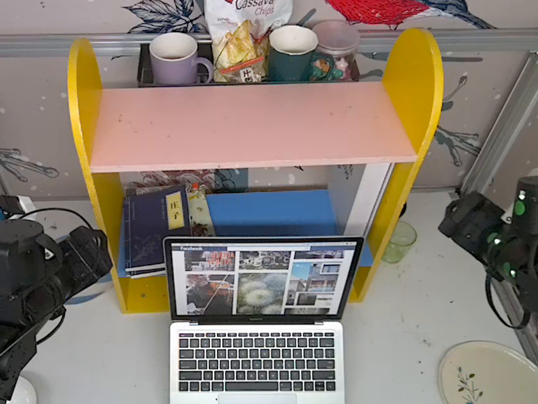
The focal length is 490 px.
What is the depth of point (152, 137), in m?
0.76
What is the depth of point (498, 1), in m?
0.91
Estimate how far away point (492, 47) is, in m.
0.96
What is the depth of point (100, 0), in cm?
91.5
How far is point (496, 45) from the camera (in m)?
0.96
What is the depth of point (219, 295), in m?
0.81
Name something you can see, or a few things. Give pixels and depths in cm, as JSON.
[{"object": "dark green mug", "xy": [293, 45], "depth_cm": 85.9}, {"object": "green drinking glass", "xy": [393, 252], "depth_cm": 108.2}, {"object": "black tray", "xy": [215, 82], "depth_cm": 88.6}, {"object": "lilac mug", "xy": [174, 60], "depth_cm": 82.4}]
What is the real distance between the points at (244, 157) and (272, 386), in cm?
40.2
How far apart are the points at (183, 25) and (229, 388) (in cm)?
69.9
